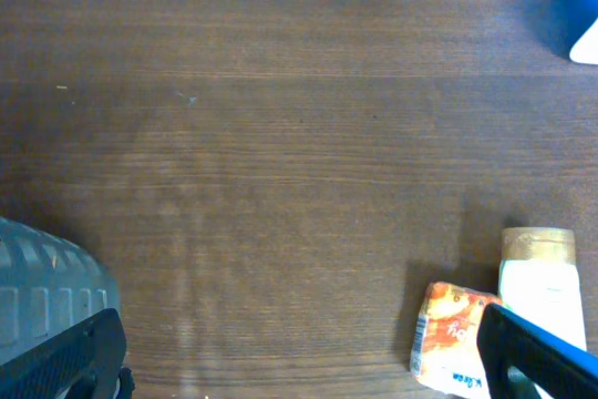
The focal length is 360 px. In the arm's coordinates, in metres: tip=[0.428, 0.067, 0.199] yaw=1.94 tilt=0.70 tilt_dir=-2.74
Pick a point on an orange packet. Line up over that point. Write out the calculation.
Orange packet: at (446, 361)
Spot straight below the gripper: (308, 302)
Error right in the image: about 0.102 m
Error up in the image: about -0.039 m
Image right, in the arm's axes = (cos(yaw), sin(yaw)) = (cos(1.94), sin(1.94)) = (-0.361, 0.933)
Image up, in the arm's axes = (-sin(yaw), cos(yaw)) = (-0.933, -0.361)
Move = error right * image right + error up * image up = 0.102 * (-0.361, 0.933) + (-0.039) * (-0.933, -0.361) = (0.000, 0.109) m
Goal = tip + move = (0.428, 0.067) + (0.000, 0.109) = (0.428, 0.176) m
Length of the move = sqrt(0.000^2 + 0.109^2) = 0.109 m
Lined up already (within 0.02 m)? 0.109 >= 0.02, so no
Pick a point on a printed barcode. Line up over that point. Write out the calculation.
Printed barcode: at (421, 325)
Spot straight below the gripper: (308, 302)
Error right in the image: about 0.087 m
Error up in the image: about -0.016 m
Image right, in the arm's axes = (cos(yaw), sin(yaw)) = (cos(1.94), sin(1.94)) = (-0.361, 0.933)
Image up, in the arm's axes = (-sin(yaw), cos(yaw)) = (-0.933, -0.361)
Move = error right * image right + error up * image up = 0.087 * (-0.361, 0.933) + (-0.016) * (-0.933, -0.361) = (-0.016, 0.087) m
Goal = tip + move = (0.428, 0.067) + (-0.016, 0.087) = (0.412, 0.154) m
Length of the move = sqrt((-0.016)^2 + 0.087^2) = 0.088 m
Lined up already (within 0.02 m)? 0.088 >= 0.02, so no
